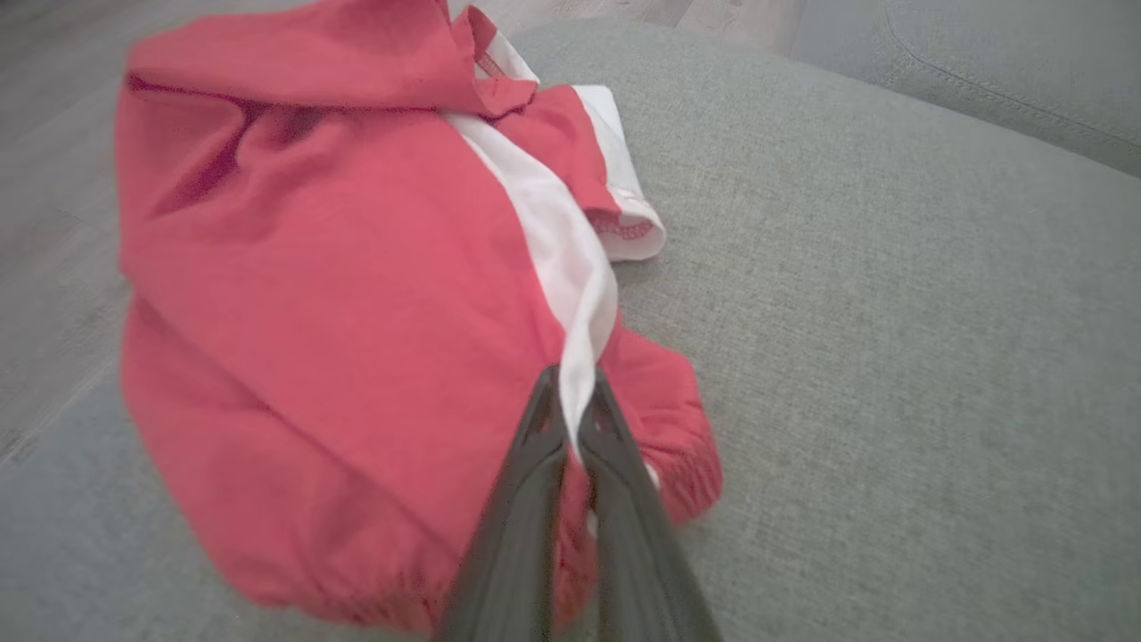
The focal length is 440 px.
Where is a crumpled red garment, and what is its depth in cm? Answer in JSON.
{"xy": [338, 294], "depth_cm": 11.4}
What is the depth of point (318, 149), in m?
0.131
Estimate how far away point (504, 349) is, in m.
0.106
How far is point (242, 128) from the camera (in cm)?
13.7
